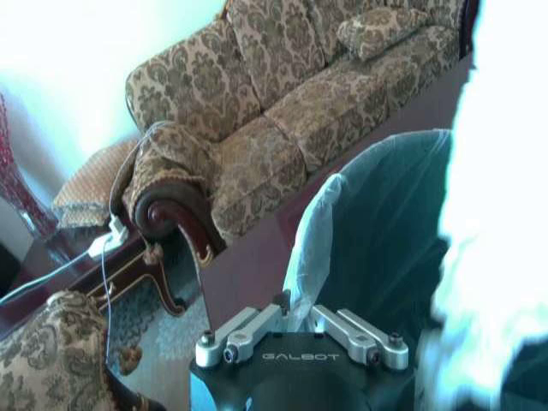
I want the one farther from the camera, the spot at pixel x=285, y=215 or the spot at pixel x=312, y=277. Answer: the spot at pixel x=285, y=215
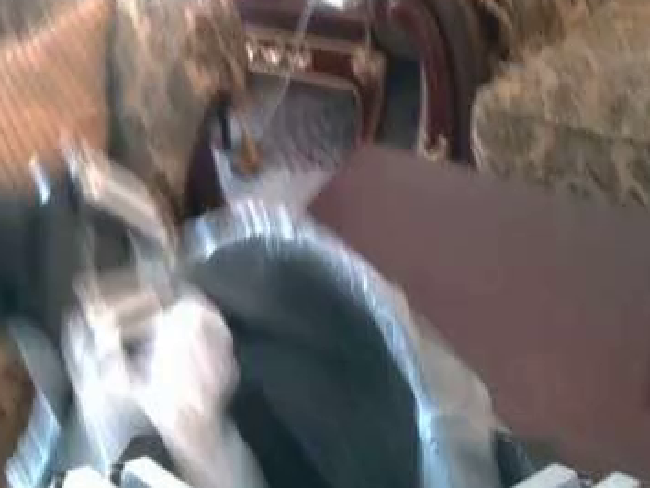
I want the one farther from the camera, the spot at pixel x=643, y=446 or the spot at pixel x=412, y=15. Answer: the spot at pixel x=412, y=15
